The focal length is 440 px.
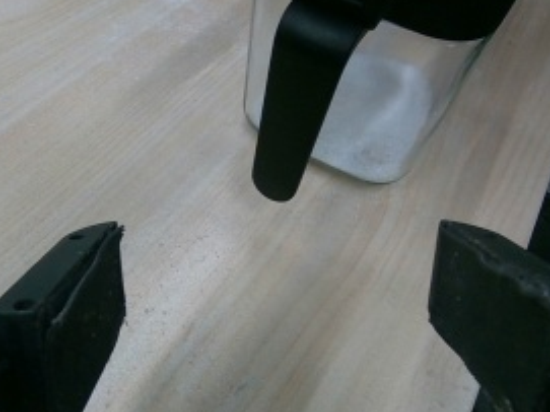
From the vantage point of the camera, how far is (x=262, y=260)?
0.498 ft

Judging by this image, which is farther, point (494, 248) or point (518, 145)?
point (518, 145)

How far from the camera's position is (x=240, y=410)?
124mm

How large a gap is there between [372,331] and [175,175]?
9.0 cm

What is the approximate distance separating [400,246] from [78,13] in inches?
7.46

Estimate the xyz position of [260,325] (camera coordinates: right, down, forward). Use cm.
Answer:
(-0.5, 3.8, 13.9)

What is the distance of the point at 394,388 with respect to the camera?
134mm

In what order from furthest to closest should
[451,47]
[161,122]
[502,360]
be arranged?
[161,122], [451,47], [502,360]

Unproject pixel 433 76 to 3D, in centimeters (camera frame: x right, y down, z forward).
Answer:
(4.7, -3.9, 13.7)

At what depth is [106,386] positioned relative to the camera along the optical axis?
122mm

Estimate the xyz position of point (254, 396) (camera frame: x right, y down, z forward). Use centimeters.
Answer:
(-0.6, 5.5, 12.6)

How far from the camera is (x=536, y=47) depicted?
0.248 m

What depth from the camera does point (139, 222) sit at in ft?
0.503

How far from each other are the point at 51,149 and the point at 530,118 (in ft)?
0.694

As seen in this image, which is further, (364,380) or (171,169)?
(171,169)

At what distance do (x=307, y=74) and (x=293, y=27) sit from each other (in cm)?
1.1

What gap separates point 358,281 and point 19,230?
117 mm

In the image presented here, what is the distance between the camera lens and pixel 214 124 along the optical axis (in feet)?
0.604

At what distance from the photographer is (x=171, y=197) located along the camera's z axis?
0.528 feet

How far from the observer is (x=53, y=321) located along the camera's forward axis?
6.2 centimetres

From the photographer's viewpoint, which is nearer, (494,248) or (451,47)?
(494,248)

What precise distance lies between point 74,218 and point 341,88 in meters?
0.102

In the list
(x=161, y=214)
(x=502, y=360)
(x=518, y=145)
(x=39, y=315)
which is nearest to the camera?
(x=39, y=315)
